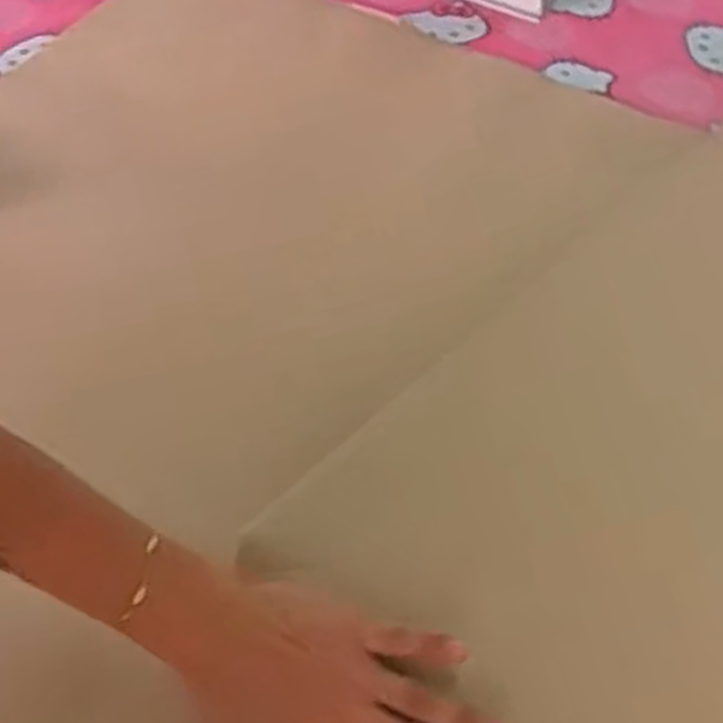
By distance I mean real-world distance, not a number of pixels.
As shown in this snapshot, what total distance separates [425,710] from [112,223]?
1.610 feet

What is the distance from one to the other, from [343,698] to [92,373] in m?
0.338

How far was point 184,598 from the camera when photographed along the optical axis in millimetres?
502

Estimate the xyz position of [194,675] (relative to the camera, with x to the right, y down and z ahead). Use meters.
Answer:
(-0.087, 0.162, 0.496)

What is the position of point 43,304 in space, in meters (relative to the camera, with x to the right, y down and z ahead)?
(-0.255, -0.045, 0.755)

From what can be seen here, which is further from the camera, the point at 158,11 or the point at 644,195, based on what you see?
the point at 158,11

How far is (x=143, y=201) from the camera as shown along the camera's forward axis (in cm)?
81.8

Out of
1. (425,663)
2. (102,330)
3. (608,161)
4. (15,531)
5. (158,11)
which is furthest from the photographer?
(158,11)

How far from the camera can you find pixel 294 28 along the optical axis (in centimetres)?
95.5

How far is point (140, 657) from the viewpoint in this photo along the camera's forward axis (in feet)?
1.797

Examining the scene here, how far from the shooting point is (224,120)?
0.872 metres

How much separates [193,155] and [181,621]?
18.83 inches

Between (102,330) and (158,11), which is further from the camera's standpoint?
(158,11)

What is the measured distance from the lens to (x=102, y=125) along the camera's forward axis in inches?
33.53

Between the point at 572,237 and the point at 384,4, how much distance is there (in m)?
0.383

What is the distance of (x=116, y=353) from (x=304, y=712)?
34.2 cm

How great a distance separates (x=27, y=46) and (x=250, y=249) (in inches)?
13.17

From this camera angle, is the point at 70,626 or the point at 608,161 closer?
the point at 70,626

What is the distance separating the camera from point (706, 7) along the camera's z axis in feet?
3.341

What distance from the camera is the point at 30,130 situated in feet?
2.741

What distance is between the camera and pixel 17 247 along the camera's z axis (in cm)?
77.7

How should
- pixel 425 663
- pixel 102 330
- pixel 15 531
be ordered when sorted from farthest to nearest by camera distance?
pixel 102 330 → pixel 425 663 → pixel 15 531

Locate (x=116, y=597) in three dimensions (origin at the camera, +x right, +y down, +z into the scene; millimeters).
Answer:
(-124, 118, 479)
